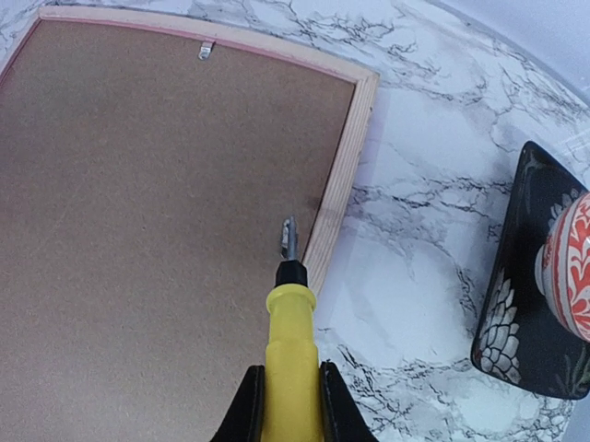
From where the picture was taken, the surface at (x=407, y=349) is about 19.9 cm away.
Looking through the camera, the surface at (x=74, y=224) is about 18.0 cm away.
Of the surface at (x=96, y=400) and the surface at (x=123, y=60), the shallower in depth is the surface at (x=96, y=400).
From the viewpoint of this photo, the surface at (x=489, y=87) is 24.3 cm away.
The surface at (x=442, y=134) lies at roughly 22.8 cm from the camera.
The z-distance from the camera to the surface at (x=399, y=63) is 23.6 cm.
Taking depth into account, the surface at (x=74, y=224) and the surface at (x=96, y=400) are 12.0 cm apart.
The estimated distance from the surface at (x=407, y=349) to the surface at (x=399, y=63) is 22.6 cm.
